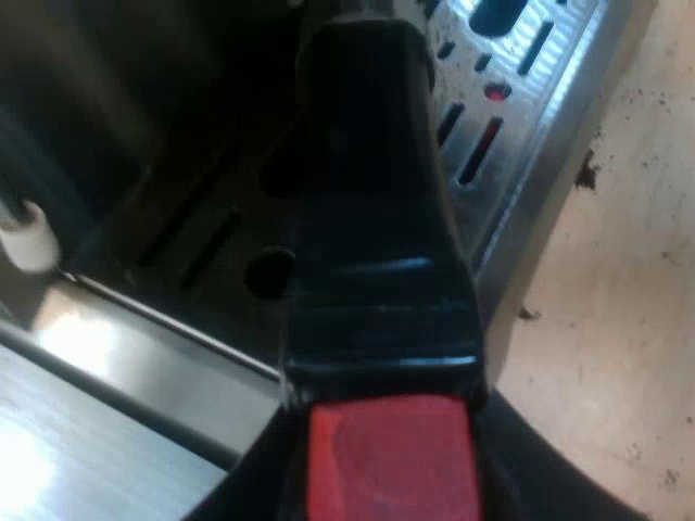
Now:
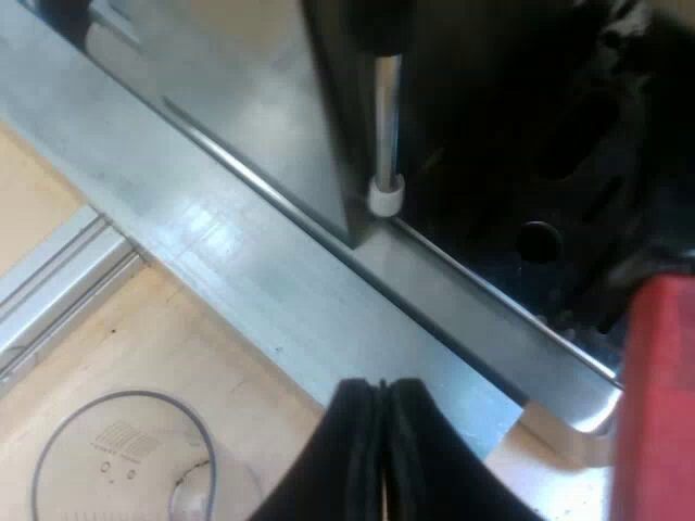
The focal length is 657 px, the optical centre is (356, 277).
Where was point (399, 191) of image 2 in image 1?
[38, 230]
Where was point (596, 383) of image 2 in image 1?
hidden
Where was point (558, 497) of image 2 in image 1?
out of view
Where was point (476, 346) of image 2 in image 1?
[203, 425]
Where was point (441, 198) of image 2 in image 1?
[144, 241]
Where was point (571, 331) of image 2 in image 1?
hidden
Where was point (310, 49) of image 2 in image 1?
out of view
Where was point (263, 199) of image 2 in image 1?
out of view
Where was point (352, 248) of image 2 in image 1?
[22, 327]
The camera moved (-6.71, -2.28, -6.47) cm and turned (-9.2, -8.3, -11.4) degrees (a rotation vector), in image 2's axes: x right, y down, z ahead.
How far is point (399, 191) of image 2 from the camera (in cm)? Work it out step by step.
Same point in image 1: (38, 230)
Lens distortion: small
With the camera's turn undone = (38, 230) rotated by (9.2, 8.3, 11.4) degrees = (165, 76)
Shift in x = 165 - 399 = -234 px
Pixels from centre = 165 - 356 = -191 px
Depth = (focal length * move right - pixels from centre * move ahead) / shift = (657 * (-6.71) - (-191) * (-6.47)) / (-234) = (-4408.47 - 1235.77) / (-234) = -5644.24 / (-234) = 24.1 cm
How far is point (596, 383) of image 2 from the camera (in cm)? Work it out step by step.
Same point in image 1: hidden, so can't triangulate
Depth by eye: about 24.9 cm
